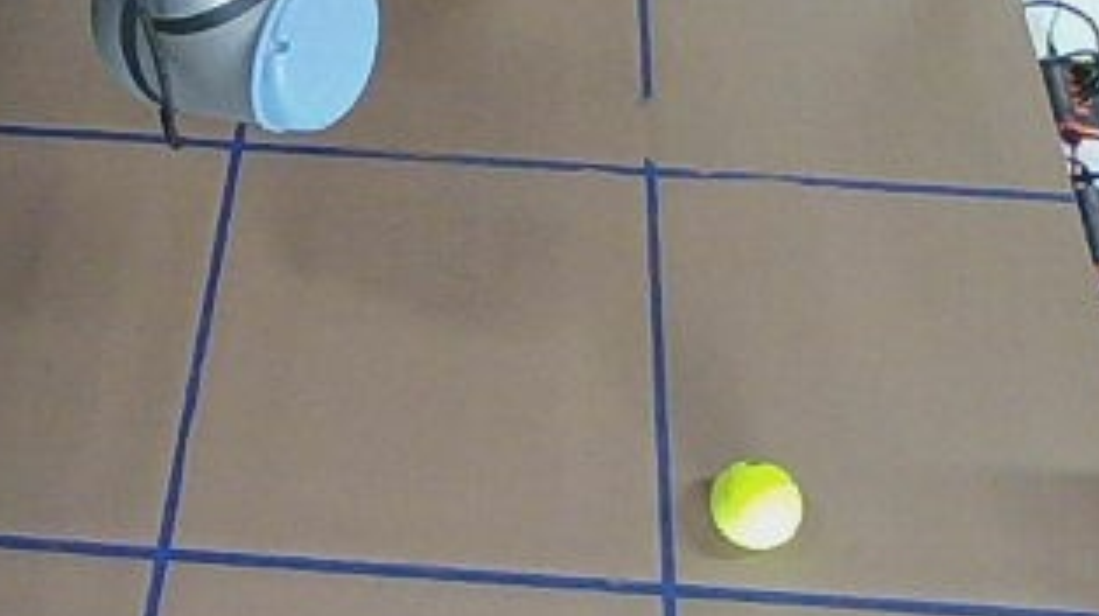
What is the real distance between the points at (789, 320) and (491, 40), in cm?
41.5
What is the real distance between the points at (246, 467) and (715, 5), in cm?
69.4
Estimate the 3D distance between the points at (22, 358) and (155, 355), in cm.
11.5
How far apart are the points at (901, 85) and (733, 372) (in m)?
0.385
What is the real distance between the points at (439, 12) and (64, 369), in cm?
53.1
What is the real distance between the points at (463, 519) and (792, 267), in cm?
38.9
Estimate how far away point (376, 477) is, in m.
1.059
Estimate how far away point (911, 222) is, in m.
1.207
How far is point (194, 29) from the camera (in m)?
0.802
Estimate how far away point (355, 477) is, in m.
1.059
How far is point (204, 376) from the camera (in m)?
1.113
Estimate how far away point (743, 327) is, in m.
1.139
